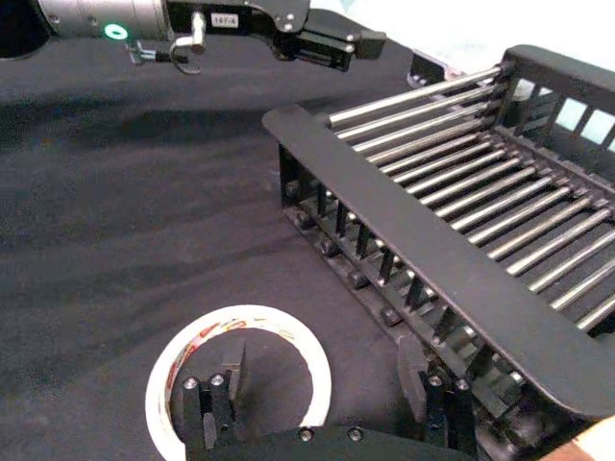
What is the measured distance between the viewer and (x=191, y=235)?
0.924 ft

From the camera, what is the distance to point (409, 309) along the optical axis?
20.7cm

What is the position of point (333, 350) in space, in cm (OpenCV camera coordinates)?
(1.4, 6.5, 21.6)

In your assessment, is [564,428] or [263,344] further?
[263,344]

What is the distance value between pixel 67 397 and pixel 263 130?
290mm

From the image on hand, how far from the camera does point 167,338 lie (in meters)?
0.22

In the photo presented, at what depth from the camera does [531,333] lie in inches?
4.92

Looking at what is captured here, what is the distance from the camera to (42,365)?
207 millimetres

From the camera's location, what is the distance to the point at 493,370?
193 mm

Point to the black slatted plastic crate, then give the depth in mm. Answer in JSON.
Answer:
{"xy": [384, 216], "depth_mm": 167}

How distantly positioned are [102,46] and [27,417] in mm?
589

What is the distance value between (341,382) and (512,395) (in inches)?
3.29

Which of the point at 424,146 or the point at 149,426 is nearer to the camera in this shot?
the point at 149,426

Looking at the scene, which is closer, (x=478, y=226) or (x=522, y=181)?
(x=478, y=226)

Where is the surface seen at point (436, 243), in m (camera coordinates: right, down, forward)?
(0.052, 0.003, 0.155)

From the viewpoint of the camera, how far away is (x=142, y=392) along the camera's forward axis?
7.76 inches

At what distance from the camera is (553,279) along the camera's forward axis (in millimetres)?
238

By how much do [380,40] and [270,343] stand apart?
215mm
